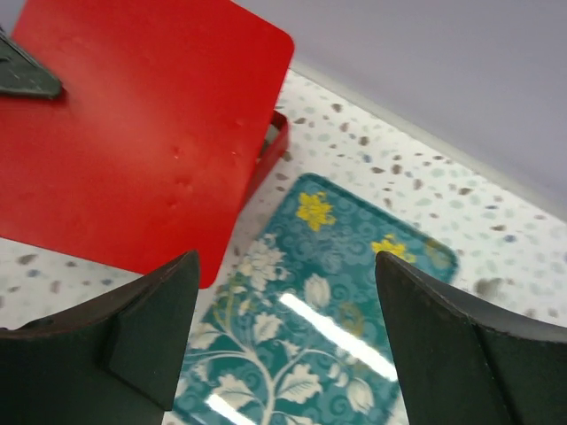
Q1. Which lies nearer to the arm's fingertips, the teal flower tray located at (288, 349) or the red lid?
A1. red lid

